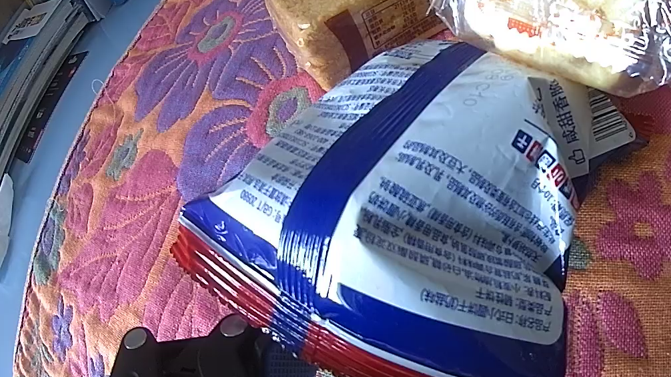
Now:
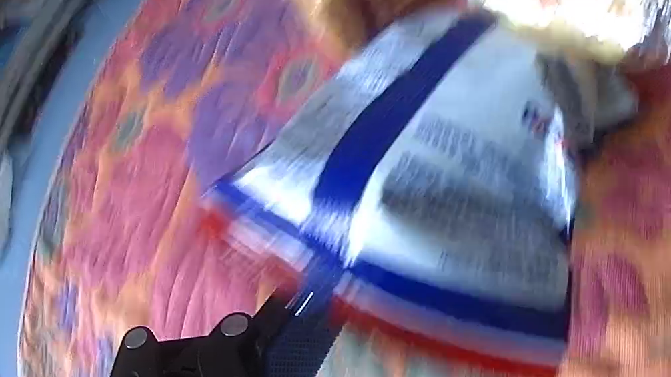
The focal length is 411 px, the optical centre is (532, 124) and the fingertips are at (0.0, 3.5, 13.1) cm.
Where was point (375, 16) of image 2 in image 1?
[364, 44]
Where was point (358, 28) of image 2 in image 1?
[347, 55]
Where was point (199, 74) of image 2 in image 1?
[192, 103]
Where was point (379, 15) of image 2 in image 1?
[369, 42]
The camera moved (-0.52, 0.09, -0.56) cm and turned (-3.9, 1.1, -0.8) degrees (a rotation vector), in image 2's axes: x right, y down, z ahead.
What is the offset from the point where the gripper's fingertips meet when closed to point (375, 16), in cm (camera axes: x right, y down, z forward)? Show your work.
Same point in image 1: (364, 44)
Lens distortion: large, but it mostly cancels out here
With the camera's turn undone = (364, 44) rotated by (3.9, -1.1, 0.8) degrees = (353, 11)
Parallax in x = 353 − 375 = -22 px
Pixels from centre = 353 − 532 = -179 px
Depth = (focal length × move right − pixels from centre × move ahead) ÷ parallax = (411 × (-0.52) − (-179) × (-0.56)) ÷ (-22) = (-213.72 − 100.24) ÷ (-22) = -313.96 ÷ (-22) = 14.3 cm
Right of the camera ≈ -5.9 cm
Down from the camera ≈ -4.0 cm
From the fingertips = (right, down, depth) − fingertips = (-5.9, -4.0, 14.3) − (0.0, 3.5, 13.1) = (-5.9, -7.5, 1.2) cm
Is that point where the fingertips would close? no
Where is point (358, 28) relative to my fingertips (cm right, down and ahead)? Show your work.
Same point in image 1: (347, 55)
Lens distortion: large, but it mostly cancels out here
With the camera's turn undone = (347, 55) rotated by (3.9, -1.1, 0.8) degrees = (336, 22)
Parallax in x = 336 − 358 = -22 px
Pixels from centre = 336 − 532 = -196 px
Depth = (focal length × move right − pixels from centre × move ahead) ÷ parallax = (411 × (-0.52) − (-196) × (-0.56)) ÷ (-22) = (-213.72 − 109.76) ÷ (-22) = -323.48 ÷ (-22) = 14.7 cm
Right of the camera ≈ -6.8 cm
Down from the camera ≈ -3.7 cm
From the fingertips = (right, down, depth) − fingertips = (-6.8, -3.7, 14.7) − (0.0, 3.5, 13.1) = (-6.8, -7.2, 1.6) cm
Is that point where the fingertips would close? no
